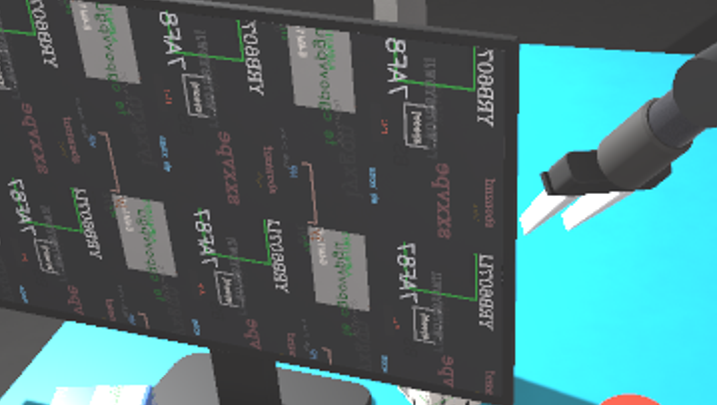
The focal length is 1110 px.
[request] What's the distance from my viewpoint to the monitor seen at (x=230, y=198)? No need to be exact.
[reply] 964 millimetres
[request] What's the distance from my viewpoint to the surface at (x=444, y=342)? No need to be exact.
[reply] 950 millimetres
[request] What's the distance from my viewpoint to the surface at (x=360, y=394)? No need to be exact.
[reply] 1119 millimetres
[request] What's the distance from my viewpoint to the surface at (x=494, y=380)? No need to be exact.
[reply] 949 millimetres
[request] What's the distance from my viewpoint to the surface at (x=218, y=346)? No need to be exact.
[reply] 1058 millimetres
